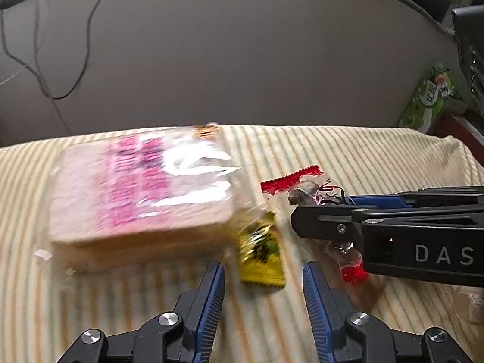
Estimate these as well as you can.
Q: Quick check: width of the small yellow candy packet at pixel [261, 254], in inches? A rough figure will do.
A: 1 inch.
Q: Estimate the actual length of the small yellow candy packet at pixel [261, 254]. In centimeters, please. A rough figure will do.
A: 4 centimeters.
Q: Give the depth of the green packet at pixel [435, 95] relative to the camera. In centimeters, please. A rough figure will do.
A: 67 centimeters.
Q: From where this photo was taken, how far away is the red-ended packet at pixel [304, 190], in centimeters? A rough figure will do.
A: 17 centimeters.
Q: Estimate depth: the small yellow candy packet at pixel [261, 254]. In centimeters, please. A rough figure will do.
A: 15 centimeters.
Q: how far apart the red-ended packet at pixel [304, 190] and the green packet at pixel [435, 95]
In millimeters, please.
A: 791 millimeters.
